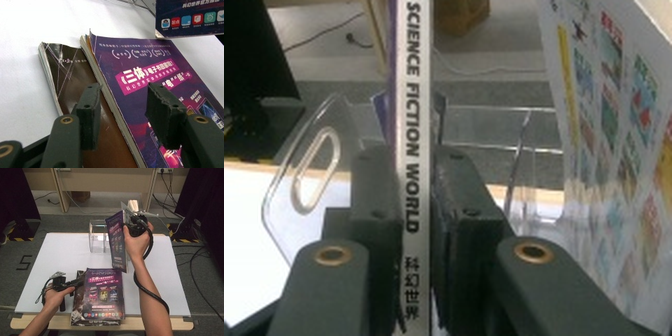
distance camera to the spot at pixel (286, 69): 58.6 inches
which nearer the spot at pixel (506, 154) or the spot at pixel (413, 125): the spot at pixel (413, 125)
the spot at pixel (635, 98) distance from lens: 7.0 inches
